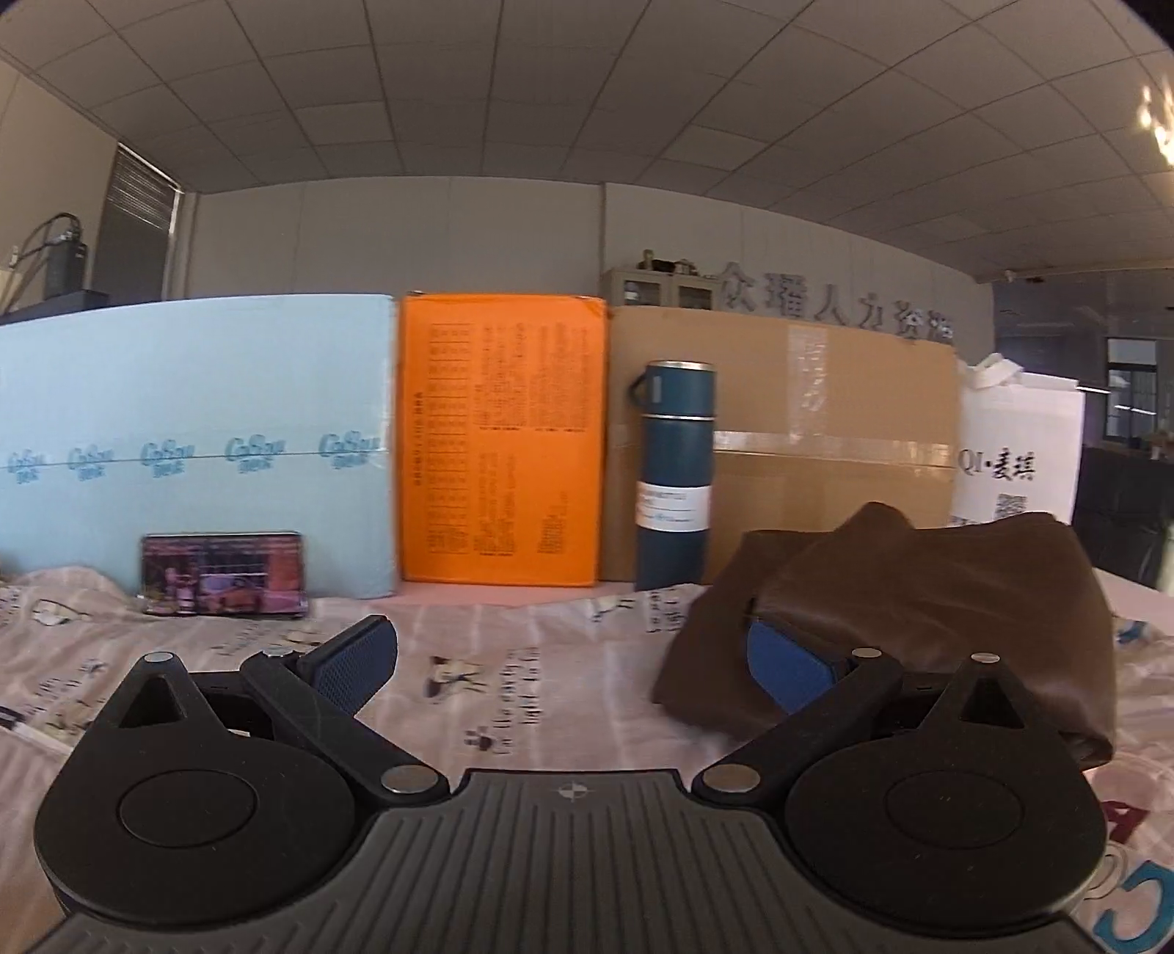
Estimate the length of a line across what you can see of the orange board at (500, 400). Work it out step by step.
Actual span ~ 28.3 cm
Edge pixels: (496, 585), (503, 294)
Span in the image = sqrt((503 - 496)**2 + (585 - 294)**2) = 291 px
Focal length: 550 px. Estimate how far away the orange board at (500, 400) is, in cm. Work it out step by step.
Distance = focal length * actual span / span in the image = 550 * 28.3 / 291 = 53.5 cm
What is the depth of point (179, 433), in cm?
38.7
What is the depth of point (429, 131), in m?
2.890
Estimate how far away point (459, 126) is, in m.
2.841
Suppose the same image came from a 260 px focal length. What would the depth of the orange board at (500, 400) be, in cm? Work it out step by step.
Distance = focal length * actual span / span in the image = 260 * 28.3 / 291 = 25.3 cm
